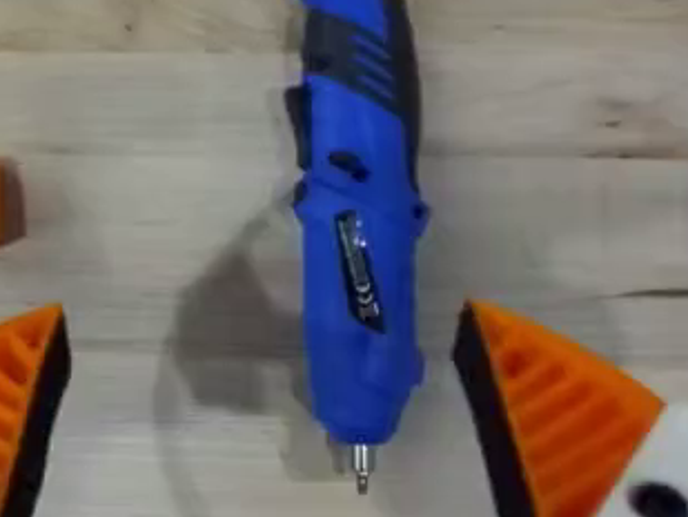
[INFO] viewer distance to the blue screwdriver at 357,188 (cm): 32.7
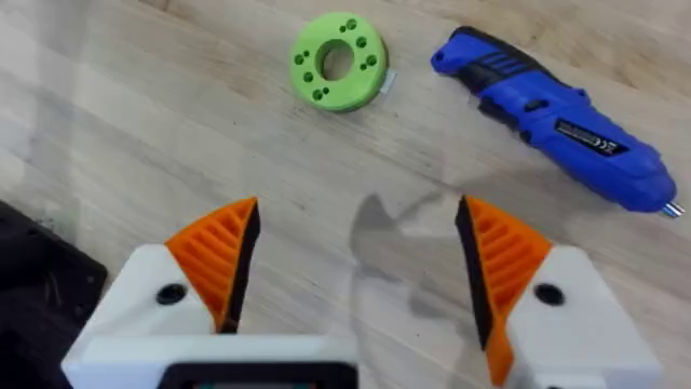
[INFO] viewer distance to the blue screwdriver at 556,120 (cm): 29.3
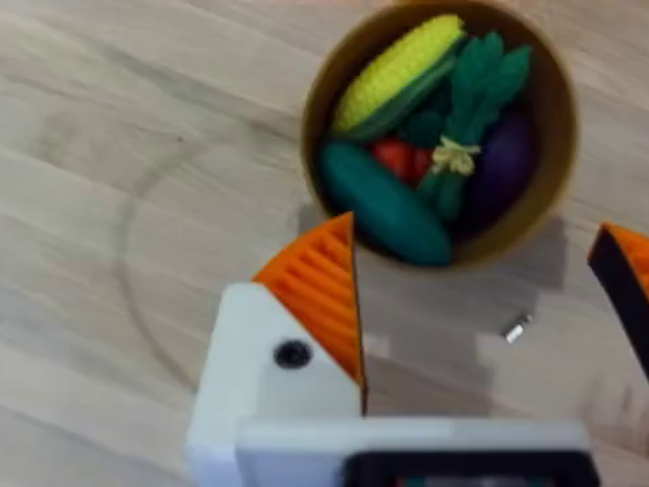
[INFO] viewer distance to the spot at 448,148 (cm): 26.9
